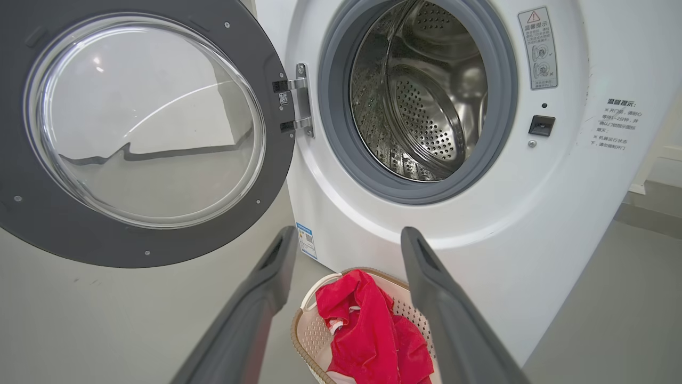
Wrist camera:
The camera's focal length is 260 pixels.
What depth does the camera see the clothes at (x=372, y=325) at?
0.453 metres

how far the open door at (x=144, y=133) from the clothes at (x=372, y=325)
0.464 metres

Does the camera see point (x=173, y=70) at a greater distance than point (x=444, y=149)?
No

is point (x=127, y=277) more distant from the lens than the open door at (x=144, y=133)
Yes

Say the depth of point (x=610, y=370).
0.452 metres

